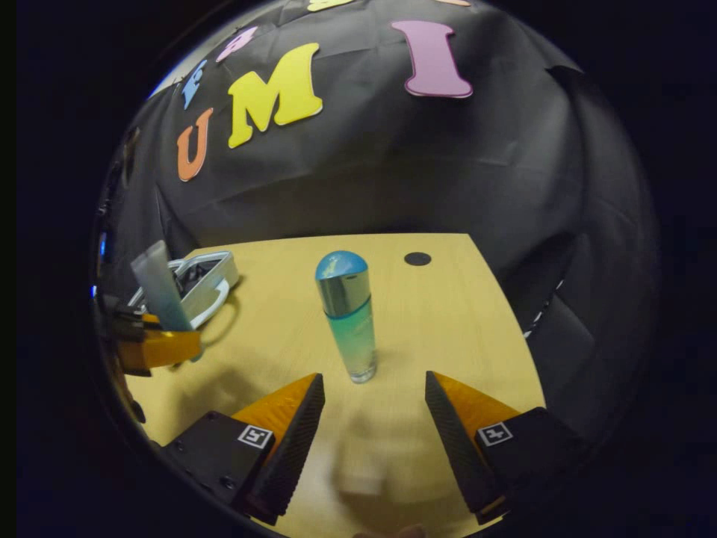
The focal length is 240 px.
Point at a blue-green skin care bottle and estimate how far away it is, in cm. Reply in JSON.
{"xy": [340, 271], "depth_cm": 14.0}
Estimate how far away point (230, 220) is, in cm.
64.4
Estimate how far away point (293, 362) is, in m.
0.250
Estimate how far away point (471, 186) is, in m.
0.463
